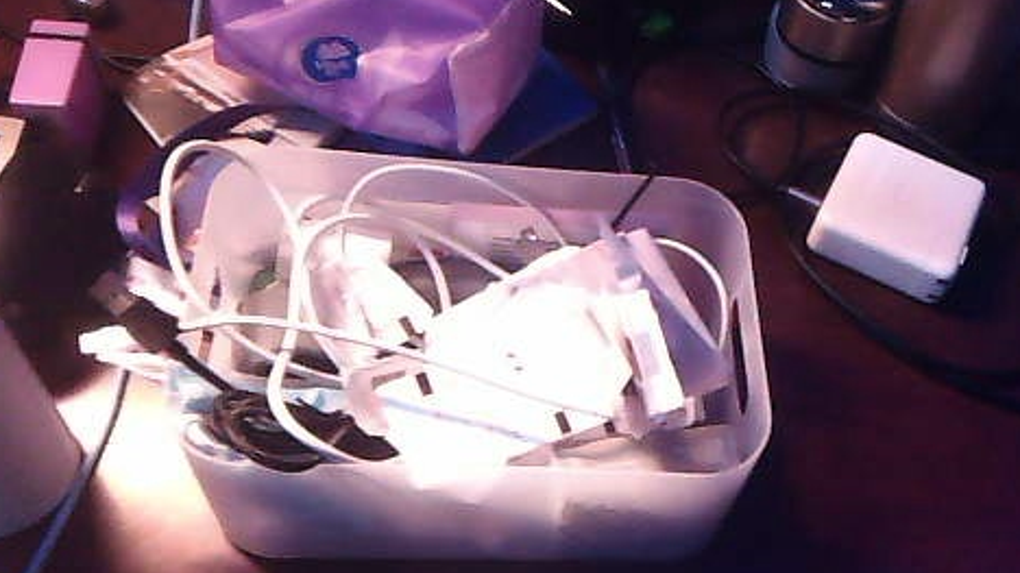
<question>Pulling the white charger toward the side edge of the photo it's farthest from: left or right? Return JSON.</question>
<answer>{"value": "left"}</answer>
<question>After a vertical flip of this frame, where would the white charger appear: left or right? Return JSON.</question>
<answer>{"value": "right"}</answer>
